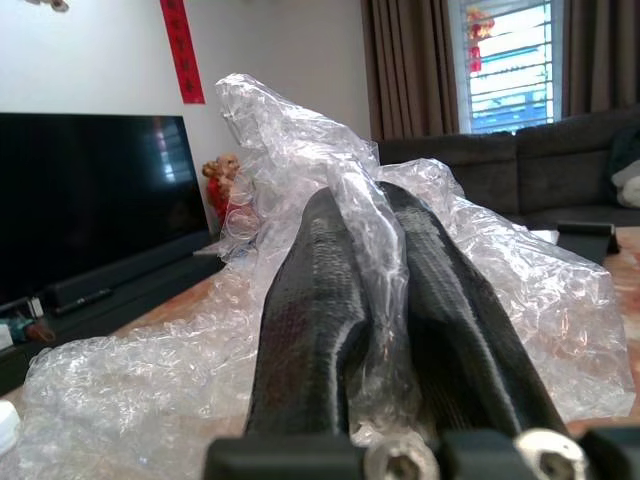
- How far away from the viewer does pixel (512, 258) sit? Measure in cm.
- 9.9 cm
- What's the z-distance of pixel (35, 332) from the camera? Measure in cm.
- 95.9 cm
- What's the range from the camera to pixel (628, 306)? Measure in cm.
- 45.9 cm
- Now find how far pixel (277, 208) is from pixel (422, 174). Measure in cm.
- 4.3 cm
- For pixel (515, 302) and pixel (480, 425), whose distance to the camera is larger?
- Pixel (515, 302)
- what depth is pixel (277, 208) at
Measure in cm.
- 11.4 cm
- distance camera pixel (422, 174)
Measure in cm.
- 11.6 cm
- how far between pixel (35, 332) and pixel (512, 258)
Measure in cm.
- 115.1 cm
